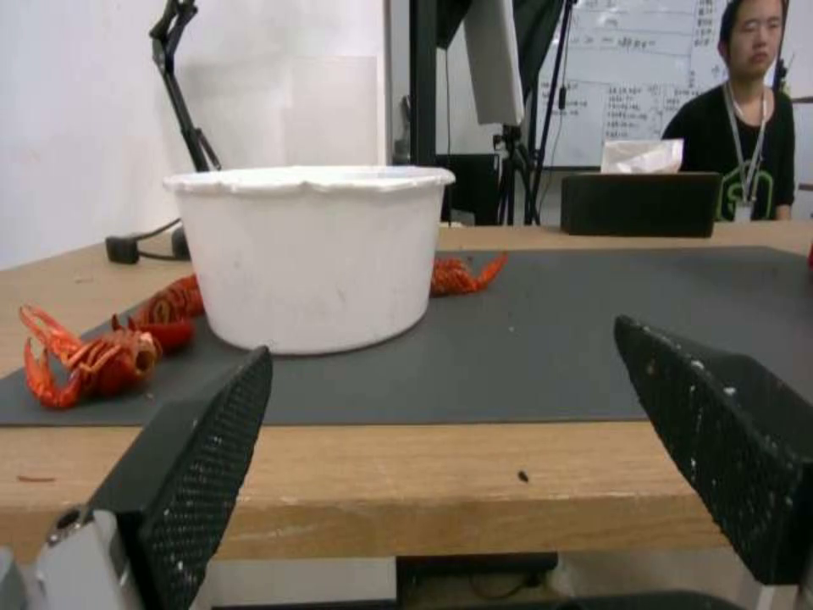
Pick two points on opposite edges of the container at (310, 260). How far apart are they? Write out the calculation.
Real span ≈ 17.3 cm
Edges: (192, 260), (433, 260)
Span in pixels = 433 - 192 = 241 px
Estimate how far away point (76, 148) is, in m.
0.756
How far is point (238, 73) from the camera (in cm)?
73.9
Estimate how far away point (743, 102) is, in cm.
169.4
